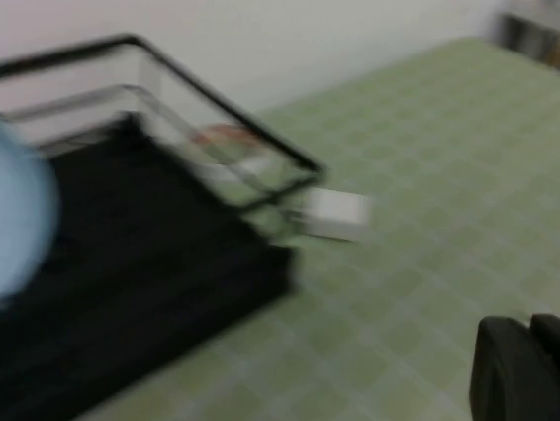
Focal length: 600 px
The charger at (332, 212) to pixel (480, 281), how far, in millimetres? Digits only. 153
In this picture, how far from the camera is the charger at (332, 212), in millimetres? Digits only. 595
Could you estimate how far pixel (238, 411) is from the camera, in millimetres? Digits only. 439
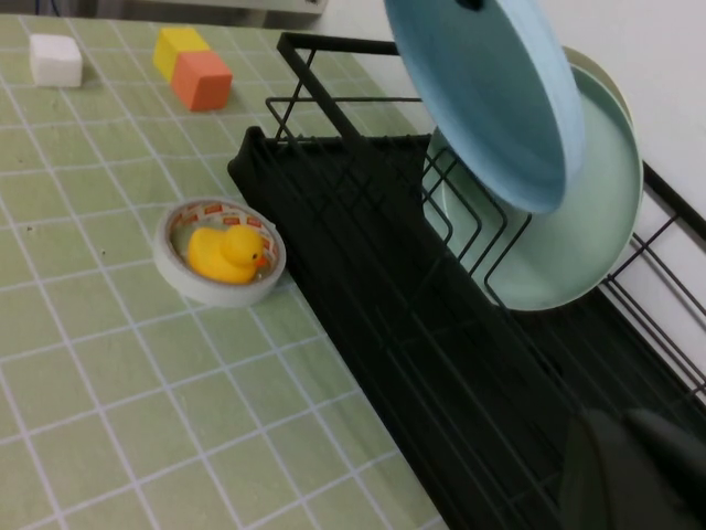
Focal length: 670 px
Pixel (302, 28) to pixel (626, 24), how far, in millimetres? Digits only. 460
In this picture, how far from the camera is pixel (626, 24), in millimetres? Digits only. 573
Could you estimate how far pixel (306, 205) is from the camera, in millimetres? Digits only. 522
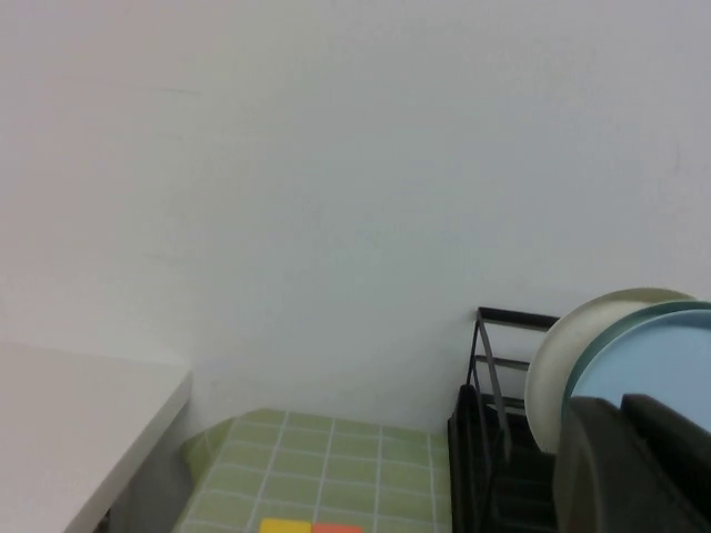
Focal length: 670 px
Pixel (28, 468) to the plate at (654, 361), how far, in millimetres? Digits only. 513
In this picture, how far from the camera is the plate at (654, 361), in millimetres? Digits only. 553
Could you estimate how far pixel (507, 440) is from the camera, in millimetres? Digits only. 429
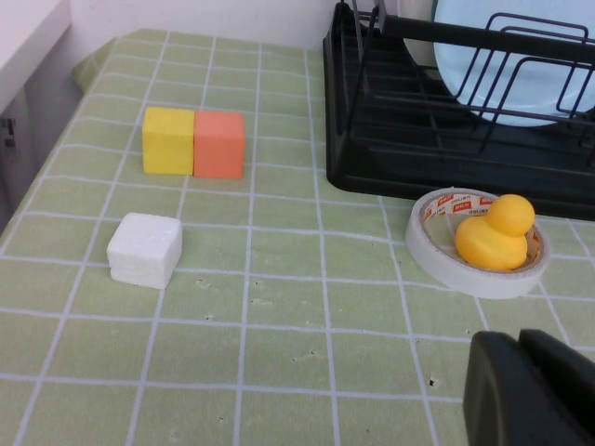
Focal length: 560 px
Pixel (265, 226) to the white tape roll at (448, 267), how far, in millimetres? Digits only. 123
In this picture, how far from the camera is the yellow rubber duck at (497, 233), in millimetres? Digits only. 366
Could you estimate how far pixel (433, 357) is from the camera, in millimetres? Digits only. 314
